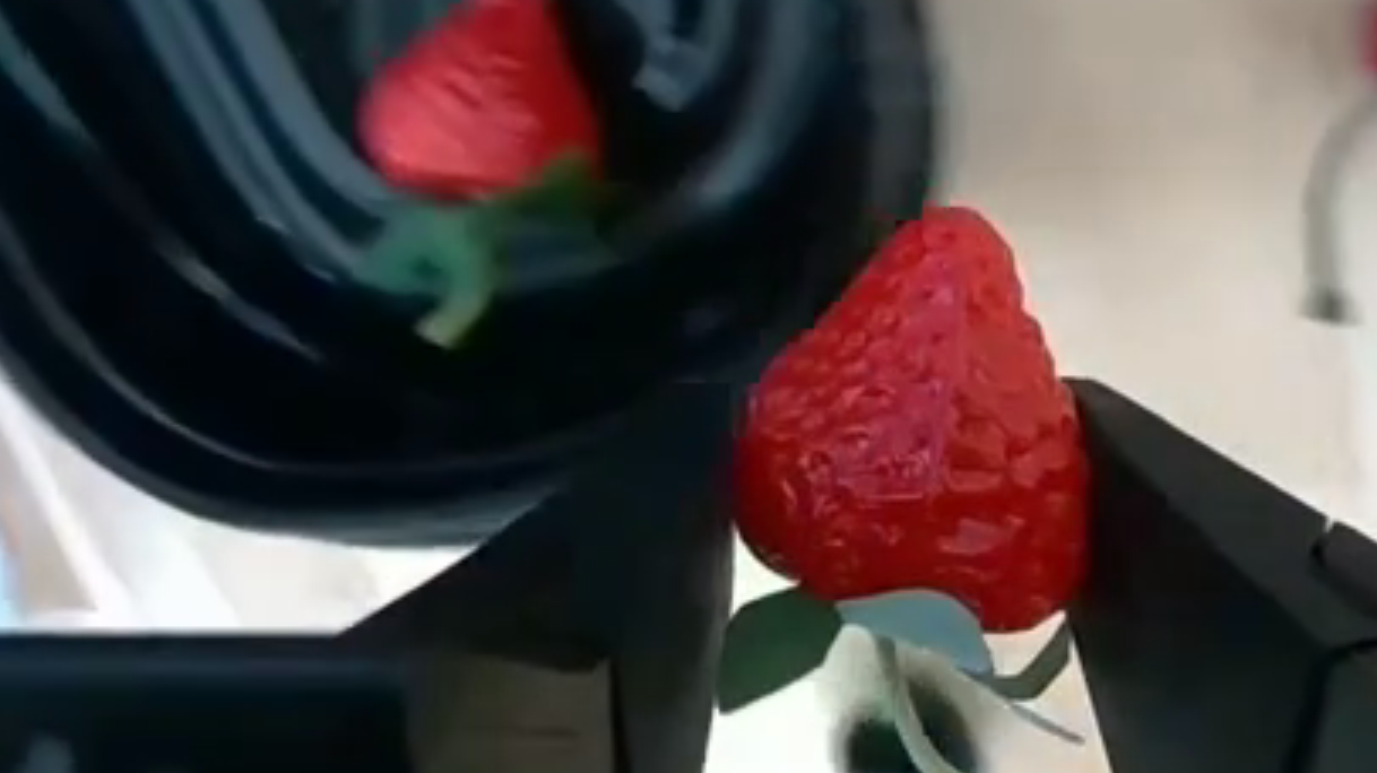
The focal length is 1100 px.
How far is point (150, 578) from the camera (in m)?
0.23
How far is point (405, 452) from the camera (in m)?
0.14
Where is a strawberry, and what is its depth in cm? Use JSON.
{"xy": [910, 456], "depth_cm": 8.1}
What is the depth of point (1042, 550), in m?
0.08
